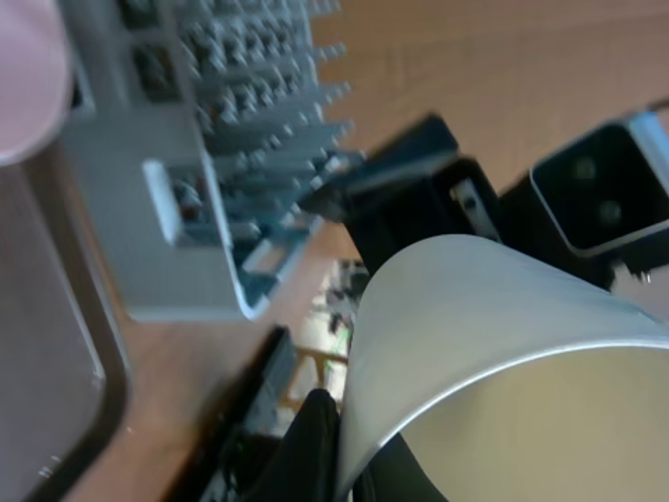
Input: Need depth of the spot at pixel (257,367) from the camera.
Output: about 0.578 metres
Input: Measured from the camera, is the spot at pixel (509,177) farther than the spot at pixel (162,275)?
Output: yes
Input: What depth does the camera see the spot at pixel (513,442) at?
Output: about 0.115 metres
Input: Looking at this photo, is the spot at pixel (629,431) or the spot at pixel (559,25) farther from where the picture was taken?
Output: the spot at pixel (559,25)
